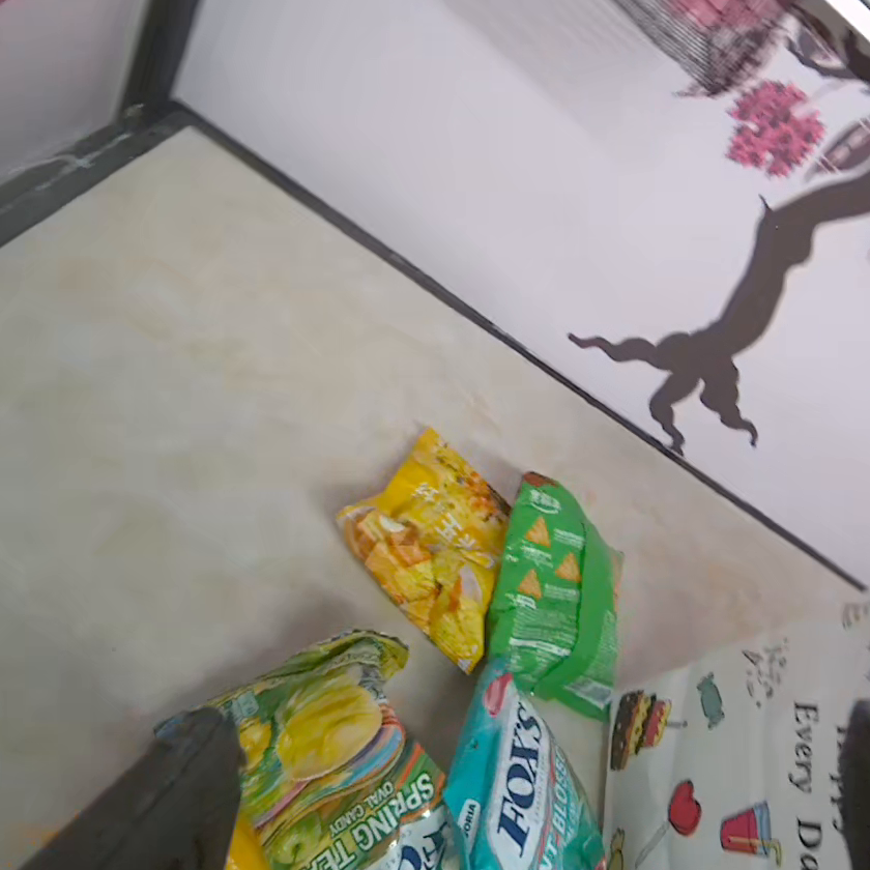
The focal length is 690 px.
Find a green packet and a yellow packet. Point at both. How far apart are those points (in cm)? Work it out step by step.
Green packet: at (553, 612), depth ≈ 47.3 cm
Yellow packet: at (422, 534), depth ≈ 47.9 cm
Difference in the image plane ≈ 10.3 cm
Depth difference = 47.9 - 47.3 = 0.6 cm
Distance = √(difference in the image plane² + depth difference²) = √(10.3² + 0.6²) = 10.3 cm
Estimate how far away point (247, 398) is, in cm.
49.5
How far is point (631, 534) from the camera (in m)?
0.65
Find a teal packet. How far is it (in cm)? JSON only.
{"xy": [532, 841], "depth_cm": 34.9}
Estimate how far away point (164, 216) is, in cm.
55.5
